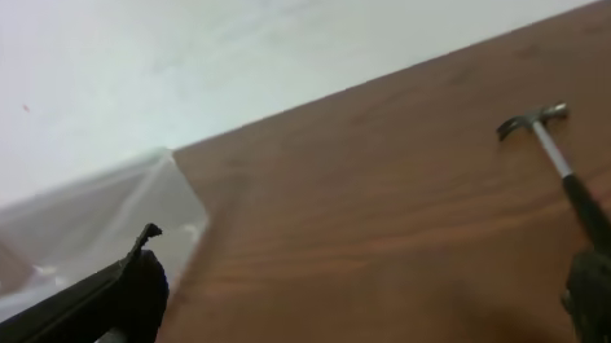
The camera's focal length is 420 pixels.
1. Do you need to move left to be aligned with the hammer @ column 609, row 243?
No.
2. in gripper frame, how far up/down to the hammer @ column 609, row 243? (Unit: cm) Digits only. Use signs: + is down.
9.8
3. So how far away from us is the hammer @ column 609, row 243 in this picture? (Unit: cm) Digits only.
25.6
